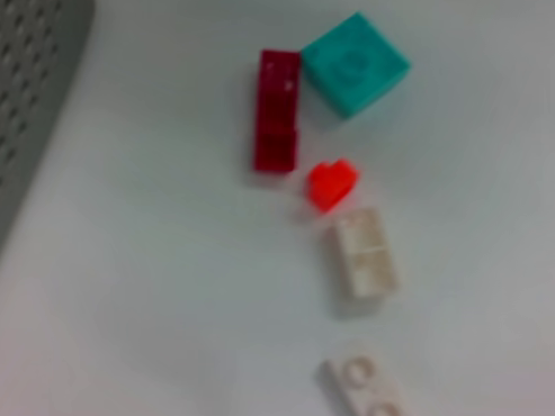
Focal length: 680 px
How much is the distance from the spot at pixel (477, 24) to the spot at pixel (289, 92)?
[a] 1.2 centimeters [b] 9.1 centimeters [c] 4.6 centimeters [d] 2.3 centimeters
[b] 9.1 centimeters
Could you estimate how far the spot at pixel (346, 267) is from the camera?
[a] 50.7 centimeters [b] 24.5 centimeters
[b] 24.5 centimeters
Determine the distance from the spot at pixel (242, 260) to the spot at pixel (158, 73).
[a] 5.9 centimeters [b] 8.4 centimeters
[b] 8.4 centimeters
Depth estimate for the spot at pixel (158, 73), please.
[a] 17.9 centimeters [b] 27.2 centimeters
[b] 27.2 centimeters
